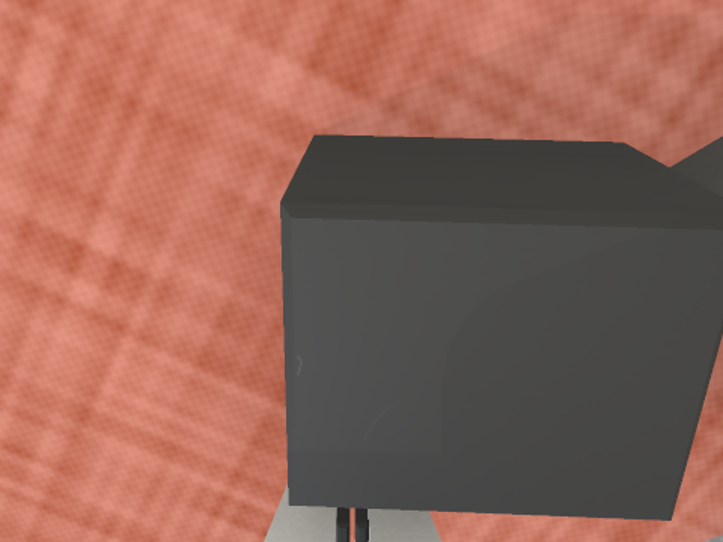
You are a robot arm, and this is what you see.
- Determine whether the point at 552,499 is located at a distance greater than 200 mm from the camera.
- no
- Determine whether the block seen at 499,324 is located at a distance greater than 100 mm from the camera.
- no
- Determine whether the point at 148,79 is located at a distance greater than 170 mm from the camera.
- no
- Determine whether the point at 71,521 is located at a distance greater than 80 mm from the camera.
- yes
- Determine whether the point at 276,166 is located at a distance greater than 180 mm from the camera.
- no
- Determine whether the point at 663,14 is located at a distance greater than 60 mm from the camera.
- yes
